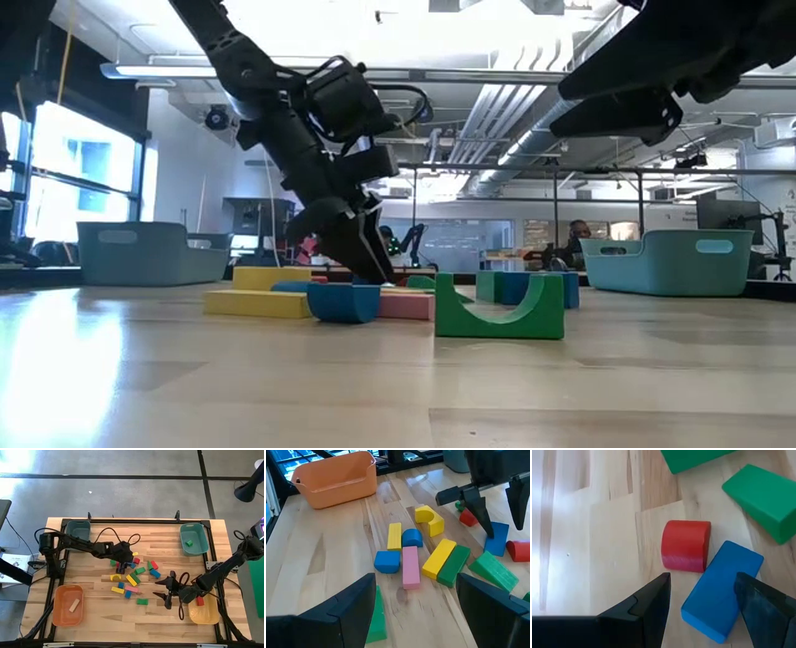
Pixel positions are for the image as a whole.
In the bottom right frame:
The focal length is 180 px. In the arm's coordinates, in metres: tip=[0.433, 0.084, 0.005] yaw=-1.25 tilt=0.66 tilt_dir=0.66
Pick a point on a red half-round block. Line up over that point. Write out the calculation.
Red half-round block: pixel (685, 545)
Going straight down, the gripper lands at: (707, 582)
Offset right in the image ~ -0.012 m
Offset up in the image ~ 0.023 m
Image right, in the arm's axes = (cos(yaw), sin(yaw)) = (cos(-1.25), sin(-1.25)) = (0.315, -0.949)
Image up, in the arm's axes = (-sin(yaw), cos(yaw)) = (0.949, 0.315)
Move = offset right * image right + offset up * image up = -0.012 * (0.315, -0.949) + 0.023 * (0.949, 0.315) = (0.018, 0.019) m
Target = tip + move = (0.433, 0.084) + (0.018, 0.019) = (0.451, 0.103) m
Distance to move = sqrt(0.018**2 + 0.019**2) = 0.026 m
Already lined up (within 0.02 m)? 0.026 >= 0.02, so no
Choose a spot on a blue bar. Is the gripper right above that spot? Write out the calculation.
Blue bar: pixel (721, 589)
Going straight down, the gripper lands at: (707, 582)
Offset right in the image ~ 0.009 m
Offset up in the image ~ -0.005 m
Image right, in the arm's axes = (cos(yaw), sin(yaw)) = (cos(-1.25), sin(-1.25)) = (0.315, -0.949)
Image up, in the arm's axes = (-sin(yaw), cos(yaw)) = (0.949, 0.315)
Move = offset right * image right + offset up * image up = 0.009 * (0.315, -0.949) + (-0.005) * (0.949, 0.315) = (-0.002, -0.010) m
Target = tip + move = (0.433, 0.084) + (-0.002, -0.010) = (0.431, 0.074) m
Distance to move = sqrt((-0.002)**2 + (-0.010)**2) = 0.010 m
Lined up (within 0.02 m)? 0.010 < 0.02, so yes
